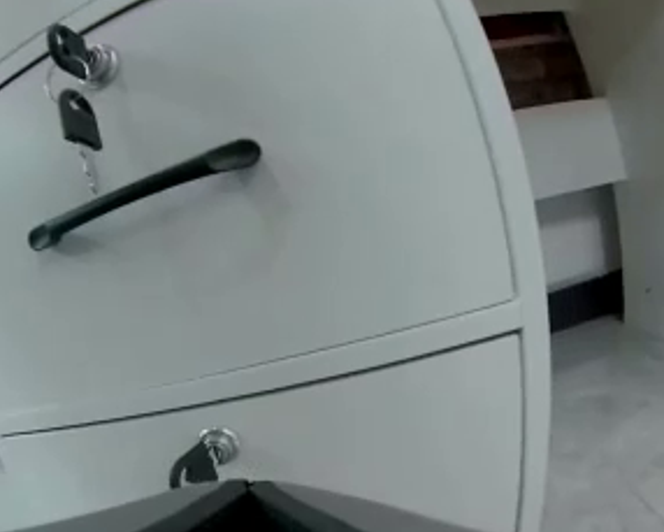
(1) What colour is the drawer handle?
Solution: The drawer handle is black.
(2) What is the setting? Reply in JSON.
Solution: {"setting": "indoors, in front of a cabinet on a pale floor"}
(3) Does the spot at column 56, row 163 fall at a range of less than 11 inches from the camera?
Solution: Yes
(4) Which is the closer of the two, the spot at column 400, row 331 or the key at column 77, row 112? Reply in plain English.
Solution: In this photo, of the spot at column 400, row 331 and the key at column 77, row 112, the one closer to the camera is the key at column 77, row 112.
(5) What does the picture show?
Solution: A close, tilted view of a pale cabinet with drawers, a curved handle and keys in its locks, with part of the gripper at the bottom edge.
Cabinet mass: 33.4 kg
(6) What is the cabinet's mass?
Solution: 33.4 kg
